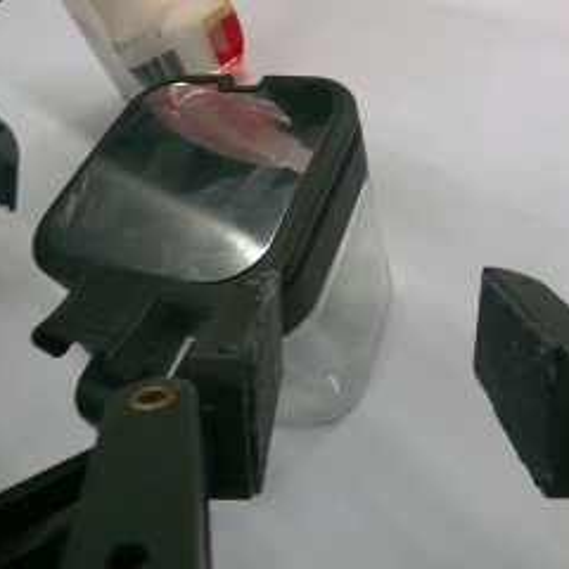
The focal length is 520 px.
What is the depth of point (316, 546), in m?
0.157
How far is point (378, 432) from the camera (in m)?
0.173
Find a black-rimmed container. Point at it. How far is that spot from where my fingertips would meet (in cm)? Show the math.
Where the fingertips would meet: pixel (381, 314), depth ~ 11.2 cm
Black-rimmed container: pixel (216, 195), depth ~ 12.7 cm
Forward = object depth - fingertip depth = 12.7 - 11.2 = 1.5 cm
Right of the fingertips ~ -3.9 cm
Down from the fingertips ~ -2.8 cm
Total distance = sqrt(forward**2 + right**2 + down**2) = sqrt(1.5**2 + (-3.9)**2 + (-2.8)**2) = 5.0 cm
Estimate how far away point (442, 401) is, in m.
0.174
